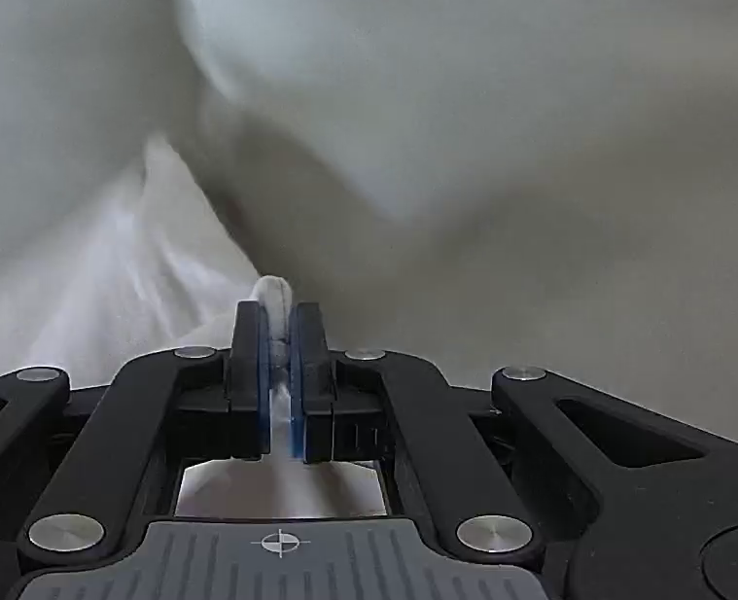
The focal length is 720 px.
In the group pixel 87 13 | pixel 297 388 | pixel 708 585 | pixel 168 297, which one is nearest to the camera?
pixel 708 585

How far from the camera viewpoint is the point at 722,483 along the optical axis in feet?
0.227

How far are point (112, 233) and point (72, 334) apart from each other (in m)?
0.048

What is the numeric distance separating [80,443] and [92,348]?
225 millimetres

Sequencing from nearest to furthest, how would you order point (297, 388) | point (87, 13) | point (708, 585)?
1. point (708, 585)
2. point (297, 388)
3. point (87, 13)

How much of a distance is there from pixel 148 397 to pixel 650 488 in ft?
0.192

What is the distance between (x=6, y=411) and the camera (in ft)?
0.256

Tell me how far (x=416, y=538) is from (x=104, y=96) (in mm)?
343

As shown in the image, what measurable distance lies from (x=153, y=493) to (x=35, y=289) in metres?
0.281

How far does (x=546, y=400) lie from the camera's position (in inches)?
3.52

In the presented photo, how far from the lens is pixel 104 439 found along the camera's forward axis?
7.5cm

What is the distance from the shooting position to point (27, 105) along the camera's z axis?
0.370m

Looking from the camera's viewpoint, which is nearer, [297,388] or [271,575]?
[271,575]

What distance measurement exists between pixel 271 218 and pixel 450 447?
0.204 metres

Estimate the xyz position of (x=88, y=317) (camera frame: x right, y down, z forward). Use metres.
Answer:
(-0.118, 0.010, 0.294)

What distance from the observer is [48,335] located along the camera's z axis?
0.302 metres

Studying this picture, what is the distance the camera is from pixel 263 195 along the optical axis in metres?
0.278

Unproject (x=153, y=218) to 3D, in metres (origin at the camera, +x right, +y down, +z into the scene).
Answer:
(-0.090, -0.033, 0.294)

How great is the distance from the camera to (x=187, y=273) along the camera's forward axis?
273 mm

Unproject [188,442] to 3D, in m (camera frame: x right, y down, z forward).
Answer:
(-0.023, 0.019, 0.091)

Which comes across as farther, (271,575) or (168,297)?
(168,297)

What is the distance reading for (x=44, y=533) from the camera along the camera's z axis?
0.195ft

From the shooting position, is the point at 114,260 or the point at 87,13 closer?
the point at 114,260
